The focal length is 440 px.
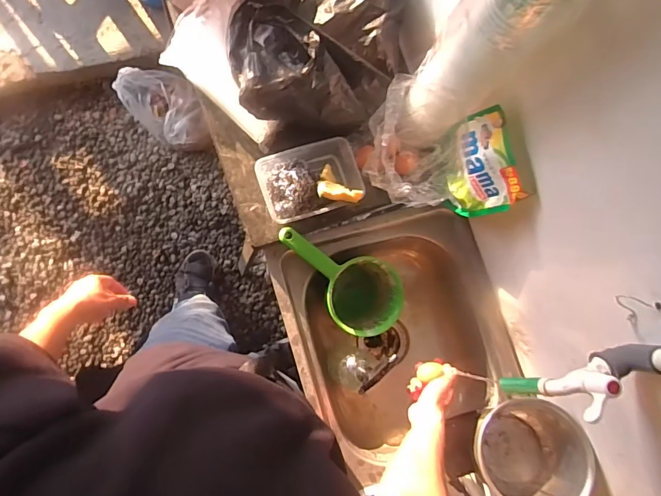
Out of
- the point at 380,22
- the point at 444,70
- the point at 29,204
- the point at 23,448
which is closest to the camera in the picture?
the point at 23,448

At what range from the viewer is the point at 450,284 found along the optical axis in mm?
914

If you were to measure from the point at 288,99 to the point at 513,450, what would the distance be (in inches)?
28.59

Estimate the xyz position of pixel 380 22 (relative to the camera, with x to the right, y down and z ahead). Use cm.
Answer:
(7.7, -36.4, 73.2)

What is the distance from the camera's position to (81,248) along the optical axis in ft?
4.518

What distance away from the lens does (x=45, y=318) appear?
1.802 feet

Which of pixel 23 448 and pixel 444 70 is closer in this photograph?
pixel 23 448

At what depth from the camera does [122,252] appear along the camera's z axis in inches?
55.54

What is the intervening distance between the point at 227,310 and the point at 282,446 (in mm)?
1118

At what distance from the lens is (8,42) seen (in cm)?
134.0

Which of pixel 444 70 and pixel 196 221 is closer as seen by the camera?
pixel 444 70

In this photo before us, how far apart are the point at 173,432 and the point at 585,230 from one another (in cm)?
55.4

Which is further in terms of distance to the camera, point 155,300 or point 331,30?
point 155,300

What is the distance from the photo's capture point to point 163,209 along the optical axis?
145.8 cm

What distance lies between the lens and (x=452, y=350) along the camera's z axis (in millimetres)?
922

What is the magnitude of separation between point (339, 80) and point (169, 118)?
2.730 ft

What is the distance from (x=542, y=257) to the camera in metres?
0.703

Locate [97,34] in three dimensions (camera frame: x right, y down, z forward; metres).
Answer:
(-0.763, -0.694, 1.390)

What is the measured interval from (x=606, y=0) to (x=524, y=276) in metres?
0.411

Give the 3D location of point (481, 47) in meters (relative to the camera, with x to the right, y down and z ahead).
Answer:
(0.177, -0.240, 0.551)

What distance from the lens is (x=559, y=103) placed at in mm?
596

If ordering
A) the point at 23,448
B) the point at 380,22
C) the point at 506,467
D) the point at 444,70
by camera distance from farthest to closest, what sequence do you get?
1. the point at 506,467
2. the point at 380,22
3. the point at 444,70
4. the point at 23,448

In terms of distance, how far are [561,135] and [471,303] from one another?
0.383m
